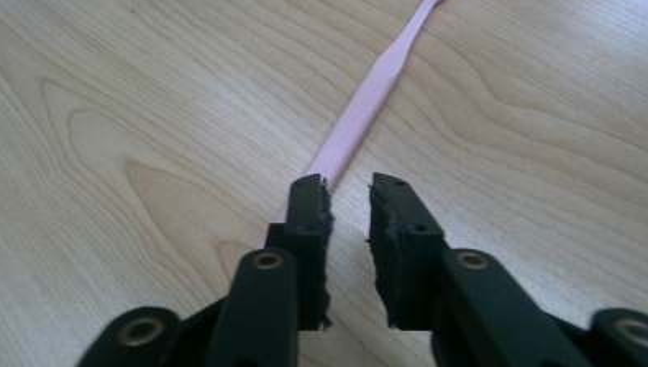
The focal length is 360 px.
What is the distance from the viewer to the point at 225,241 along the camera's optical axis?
0.136 metres

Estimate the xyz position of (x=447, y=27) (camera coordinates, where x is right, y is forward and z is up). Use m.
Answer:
(0.058, 0.169, 0.074)

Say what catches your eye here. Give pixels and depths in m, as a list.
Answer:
- toothbrush (371,102): 0.154 m

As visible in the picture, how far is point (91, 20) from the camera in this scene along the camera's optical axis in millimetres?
185

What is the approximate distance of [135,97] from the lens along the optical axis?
0.164 metres

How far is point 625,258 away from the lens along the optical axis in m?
0.126

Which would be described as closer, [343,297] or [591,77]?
[343,297]

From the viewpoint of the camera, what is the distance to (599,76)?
6.07 inches

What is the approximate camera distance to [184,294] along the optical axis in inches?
5.08

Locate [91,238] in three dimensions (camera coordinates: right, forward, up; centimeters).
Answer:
(-9.3, 13.9, -2.2)

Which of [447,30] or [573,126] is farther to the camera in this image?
[447,30]

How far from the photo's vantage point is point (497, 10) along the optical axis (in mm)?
171

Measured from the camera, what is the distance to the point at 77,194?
14.7 centimetres

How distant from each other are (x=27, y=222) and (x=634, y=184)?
0.786 ft

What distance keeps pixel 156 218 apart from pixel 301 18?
0.383 ft

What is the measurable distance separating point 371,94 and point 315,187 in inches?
2.96

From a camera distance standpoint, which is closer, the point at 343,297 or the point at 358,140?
the point at 343,297

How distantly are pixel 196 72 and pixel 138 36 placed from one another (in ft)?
0.138
